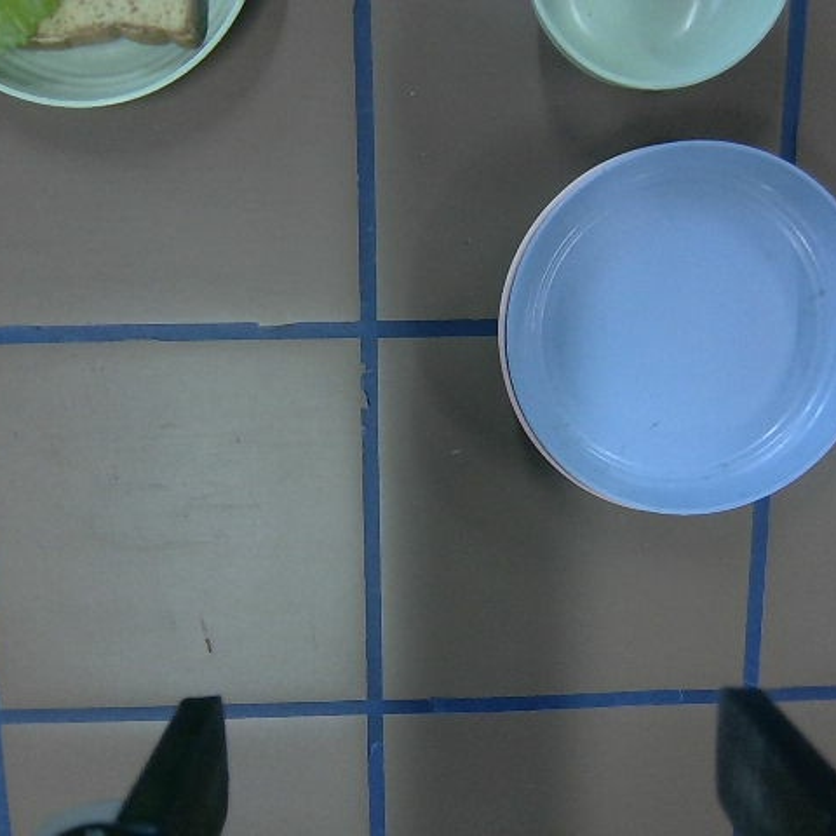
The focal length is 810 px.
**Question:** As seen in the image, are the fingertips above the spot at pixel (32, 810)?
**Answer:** Yes.

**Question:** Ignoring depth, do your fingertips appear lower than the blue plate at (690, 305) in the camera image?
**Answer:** Yes.

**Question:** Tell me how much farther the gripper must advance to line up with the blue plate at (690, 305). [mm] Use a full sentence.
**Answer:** Projected onto the approach axis, the distance from the fingertips to the blue plate at (690, 305) comes to 322 mm.

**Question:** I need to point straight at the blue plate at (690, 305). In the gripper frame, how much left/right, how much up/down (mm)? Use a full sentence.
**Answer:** The sideways and vertical offset from the gripper's axis to the blue plate at (690, 305) is 152 mm right and 89 mm up.

